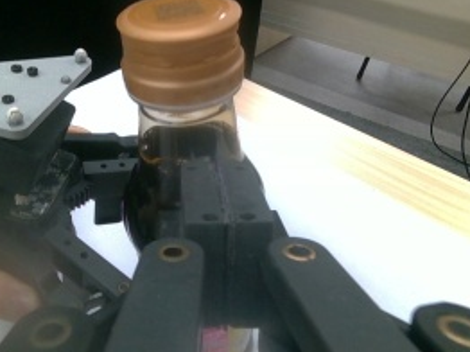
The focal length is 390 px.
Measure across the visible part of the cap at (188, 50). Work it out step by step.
Real span ≈ 3.8 cm
Edge pixels: (122, 56), (241, 46)
Span in the image = √((241 - 122)² + (56 - 46)²) = 119 px
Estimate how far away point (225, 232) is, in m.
0.081
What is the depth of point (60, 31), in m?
0.924
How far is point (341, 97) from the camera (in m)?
1.636
